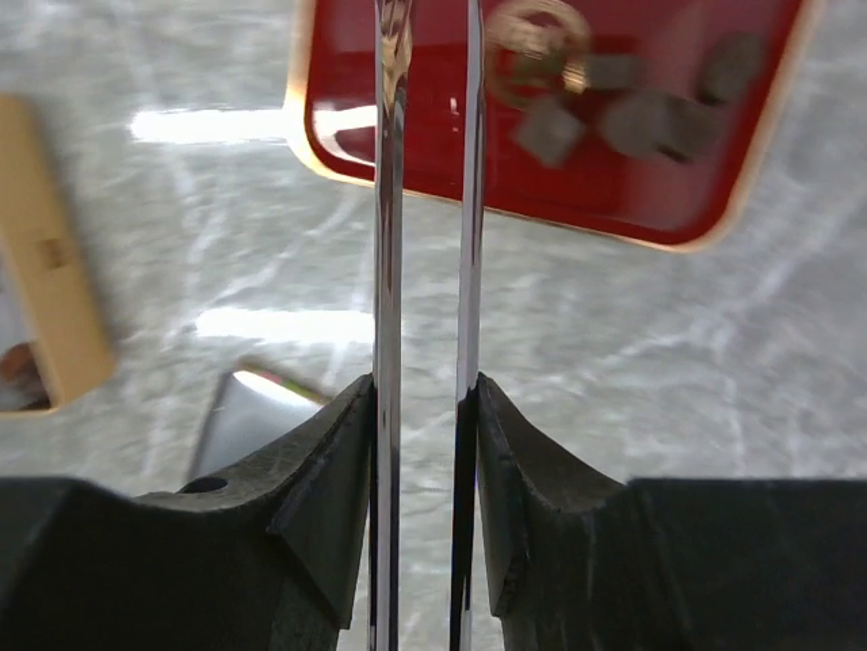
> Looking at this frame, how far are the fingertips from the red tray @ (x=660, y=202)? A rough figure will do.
211 millimeters
